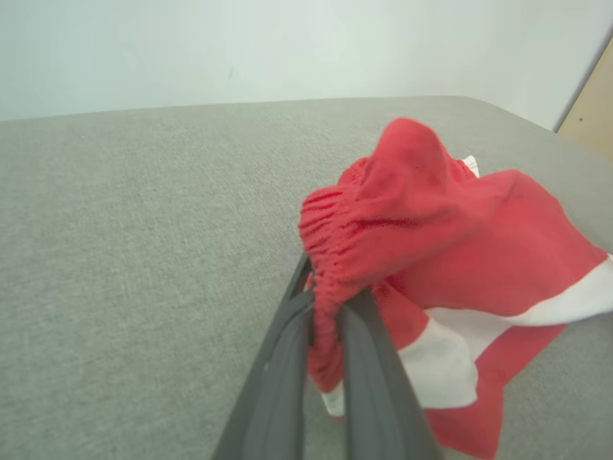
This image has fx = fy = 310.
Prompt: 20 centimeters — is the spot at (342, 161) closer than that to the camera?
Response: Nope

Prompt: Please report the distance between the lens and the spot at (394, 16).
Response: 60.7 centimeters

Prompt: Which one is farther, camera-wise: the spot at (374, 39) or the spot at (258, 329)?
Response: The spot at (374, 39)

